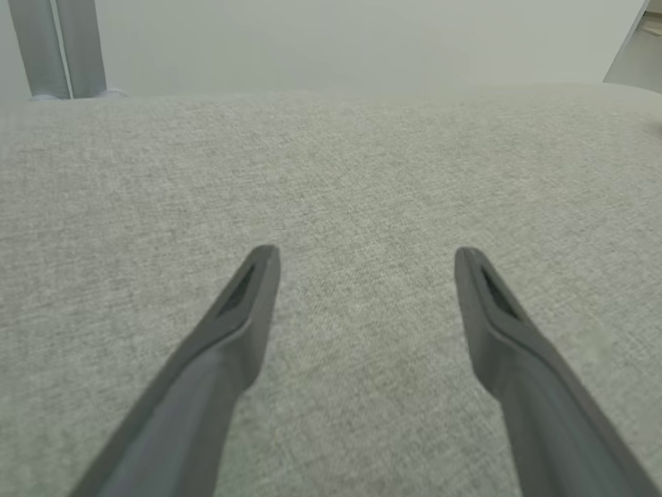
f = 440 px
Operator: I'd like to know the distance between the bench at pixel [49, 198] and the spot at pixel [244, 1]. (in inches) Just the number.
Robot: 17.5
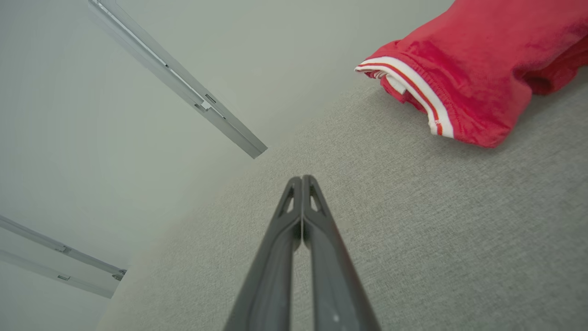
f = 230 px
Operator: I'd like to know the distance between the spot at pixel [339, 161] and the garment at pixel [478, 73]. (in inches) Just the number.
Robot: 6.0
